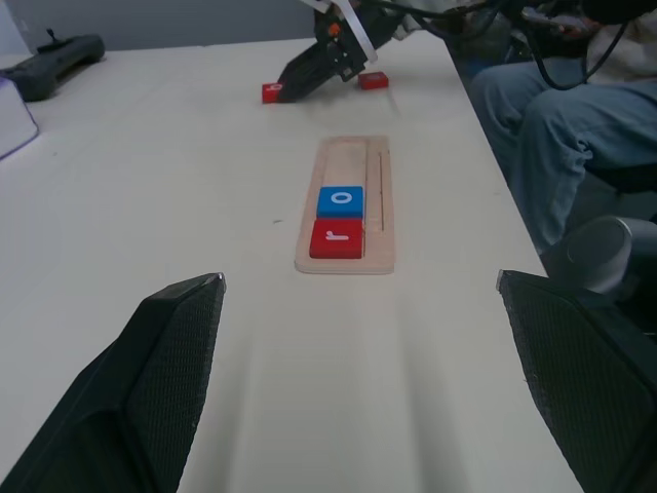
Would you say the spot at (118,115) sits under 0.2 metres away from the camera? Write 1 for yes and 0 for no.
Answer: 0
camera to the spot at (532,120) distance pls
Give it in metres.
Answer: Around 0.911 metres.
What depth would a depth sensor at the camera report for the spot at (88,66) in metres?
Answer: Around 0.608 metres.
depth from camera for the spot at (556,120)
Give it in metres.
Answer: Around 0.890 metres.
Can you estimate how far the spot at (556,120) is from the spot at (445,389) in metres?
Answer: Around 0.920 metres.
Depth estimate for the spot at (445,389), please. Give it in metres.
Answer: Around 0.171 metres.
